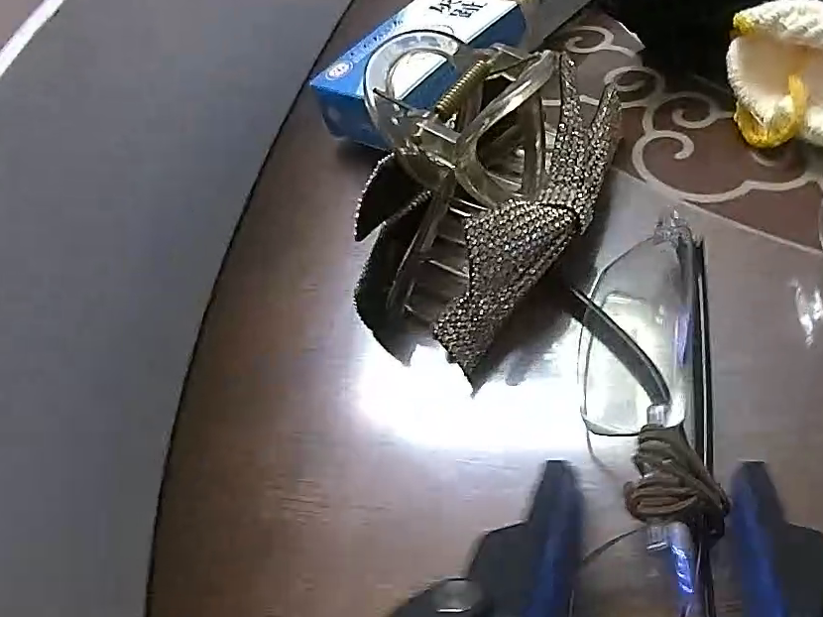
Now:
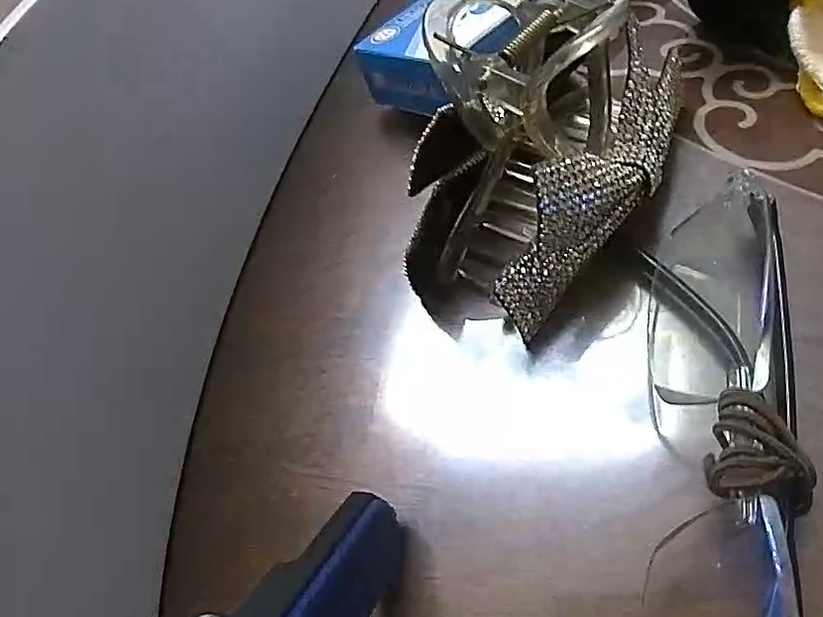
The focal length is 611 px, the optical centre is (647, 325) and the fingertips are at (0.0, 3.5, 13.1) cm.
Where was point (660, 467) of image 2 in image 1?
[589, 489]
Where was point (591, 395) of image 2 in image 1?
[527, 421]
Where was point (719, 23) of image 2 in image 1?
[663, 49]
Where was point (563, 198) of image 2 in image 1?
[493, 247]
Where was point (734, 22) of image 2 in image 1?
[677, 48]
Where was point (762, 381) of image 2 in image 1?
[679, 416]
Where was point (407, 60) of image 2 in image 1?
[357, 98]
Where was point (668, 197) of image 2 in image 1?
[602, 233]
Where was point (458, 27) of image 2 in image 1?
[398, 78]
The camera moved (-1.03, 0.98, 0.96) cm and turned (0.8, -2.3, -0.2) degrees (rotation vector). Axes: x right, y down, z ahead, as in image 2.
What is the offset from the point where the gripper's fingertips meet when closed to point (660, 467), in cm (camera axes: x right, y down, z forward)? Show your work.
Match in image 1: (589, 489)
Lens distortion: small
Corrected for the turn = (589, 489) rotated by (-0.8, 2.3, 0.2) degrees = (613, 498)
Disparity in x = 613 − 660 = -47 px
Pixels from centre = 613 − 647 = -34 px
Depth = (focal length × move right − pixels from centre × move ahead) / disparity = (611 × (-1.03) − (-34) × 0.96) / (-47) = (-629.33 − (-32.64)) / (-47) = -596.69 / (-47) = 12.7 cm
Right of the camera = (x − centre x) × depth / focal length = (660 − 647) × 12.7 / 611 = 0.3 cm
Down from the camera = (y − centre y) × depth / focal length = (467 − 325) × 12.7 / 611 = 3.0 cm
Offset = (right, down, depth) − fingertips = (0.3, 3.0, 12.7) − (0.0, 3.5, 13.1) = (0.3, -0.5, -0.4) cm
If I closed now, would that point be between the fingertips? yes
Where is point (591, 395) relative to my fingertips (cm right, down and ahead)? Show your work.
Match in image 1: (527, 421)
Lens distortion: too large to triangulate
Depth by eye ≈ 12.8 cm
Right of the camera = (x − centre x) × depth / focal length = (591 − 647) × 12.8 / 611 = -1.2 cm
Down from the camera = (y − centre y) × depth / focal length = (395 − 325) × 12.8 / 611 = 1.5 cm
Offset = (right, down, depth) − fingertips = (-1.2, 1.5, 12.8) − (0.0, 3.5, 13.1) = (-1.2, -2.0, -0.3) cm
If I closed now, would that point be between the fingertips? no
